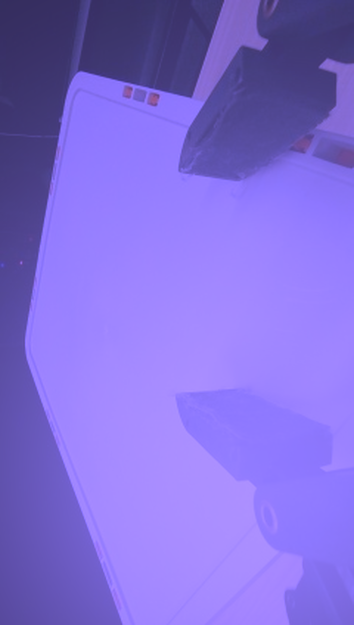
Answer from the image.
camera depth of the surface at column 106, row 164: 19 cm
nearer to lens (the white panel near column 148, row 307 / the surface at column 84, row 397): the white panel near column 148, row 307
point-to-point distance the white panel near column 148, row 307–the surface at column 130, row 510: 11 cm
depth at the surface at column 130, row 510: 17 cm
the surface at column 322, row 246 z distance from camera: 8 cm
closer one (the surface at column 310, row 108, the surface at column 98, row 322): the surface at column 310, row 108
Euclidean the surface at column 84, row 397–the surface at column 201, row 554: 12 cm
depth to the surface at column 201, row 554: 12 cm
